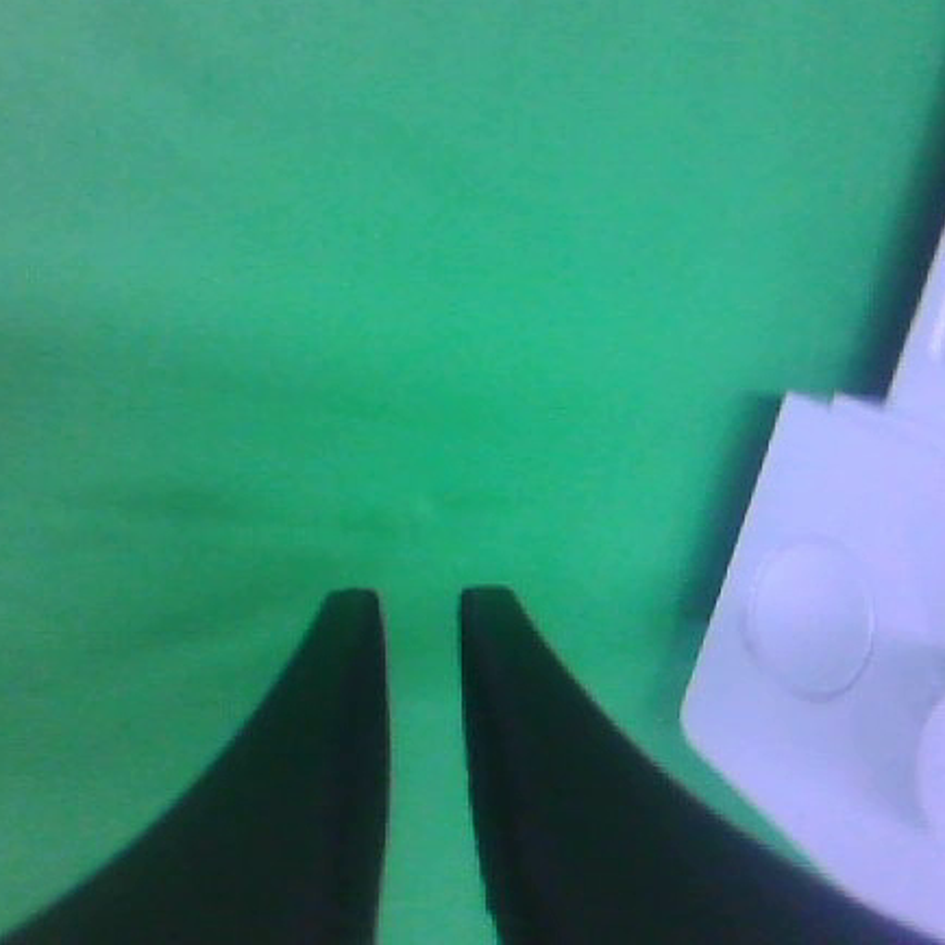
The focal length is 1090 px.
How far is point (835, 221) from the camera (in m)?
0.284
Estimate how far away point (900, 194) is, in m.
0.291
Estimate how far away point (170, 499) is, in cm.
22.5
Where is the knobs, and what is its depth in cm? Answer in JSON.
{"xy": [813, 621], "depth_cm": 25.2}
